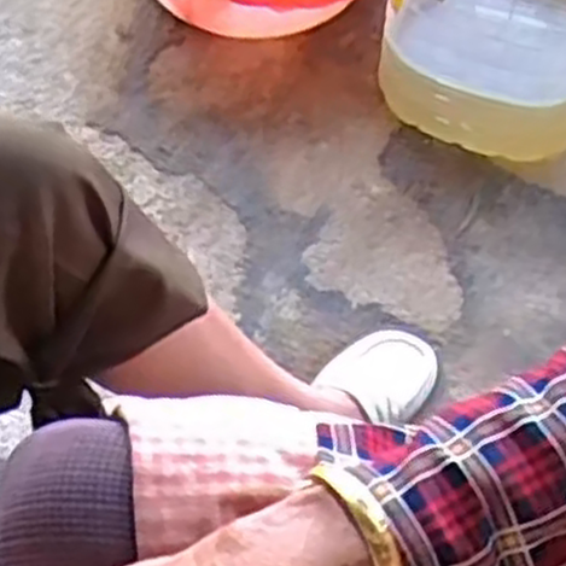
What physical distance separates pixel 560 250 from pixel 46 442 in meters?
0.708

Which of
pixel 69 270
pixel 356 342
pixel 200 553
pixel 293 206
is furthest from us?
pixel 293 206

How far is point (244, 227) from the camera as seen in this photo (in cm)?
101.3

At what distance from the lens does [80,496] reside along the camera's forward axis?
39.5 centimetres

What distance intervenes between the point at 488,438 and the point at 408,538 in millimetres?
53

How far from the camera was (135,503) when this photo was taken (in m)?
0.394

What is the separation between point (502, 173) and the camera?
1026 mm

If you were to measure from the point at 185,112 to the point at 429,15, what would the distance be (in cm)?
31.5

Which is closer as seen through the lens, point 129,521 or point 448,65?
point 129,521

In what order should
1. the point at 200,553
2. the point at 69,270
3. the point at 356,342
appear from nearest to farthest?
the point at 200,553 → the point at 69,270 → the point at 356,342

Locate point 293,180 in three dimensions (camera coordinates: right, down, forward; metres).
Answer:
(0.012, -0.111, 1.035)

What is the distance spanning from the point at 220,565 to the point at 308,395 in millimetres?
440

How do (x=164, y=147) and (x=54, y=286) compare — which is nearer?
(x=54, y=286)

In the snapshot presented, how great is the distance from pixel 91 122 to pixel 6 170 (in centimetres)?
61.5

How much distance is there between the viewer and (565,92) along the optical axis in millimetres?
952

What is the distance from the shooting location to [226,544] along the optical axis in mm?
369

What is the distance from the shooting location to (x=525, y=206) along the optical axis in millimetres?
1022

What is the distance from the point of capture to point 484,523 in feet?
1.229

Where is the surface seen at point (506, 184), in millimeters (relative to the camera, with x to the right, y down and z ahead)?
(234, -105, 1025)

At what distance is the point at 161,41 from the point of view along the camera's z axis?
113.8 centimetres

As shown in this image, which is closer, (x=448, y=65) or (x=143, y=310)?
(x=143, y=310)

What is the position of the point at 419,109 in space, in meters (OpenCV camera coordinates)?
(0.144, -0.184, 1.020)

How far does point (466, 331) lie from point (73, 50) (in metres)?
0.587
